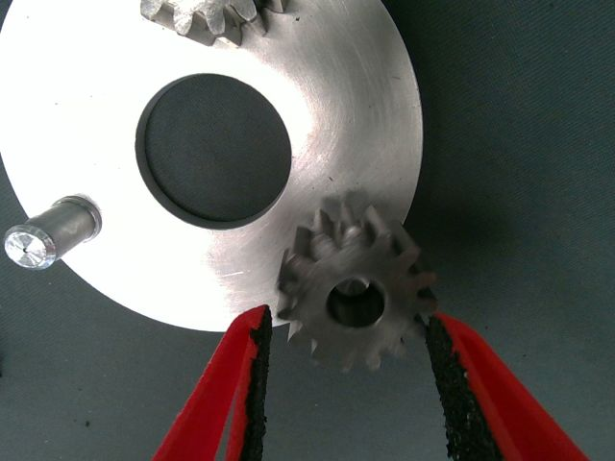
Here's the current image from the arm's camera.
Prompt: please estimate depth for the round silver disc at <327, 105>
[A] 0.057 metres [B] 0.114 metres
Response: B

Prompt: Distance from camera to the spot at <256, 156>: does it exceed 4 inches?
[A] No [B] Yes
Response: B

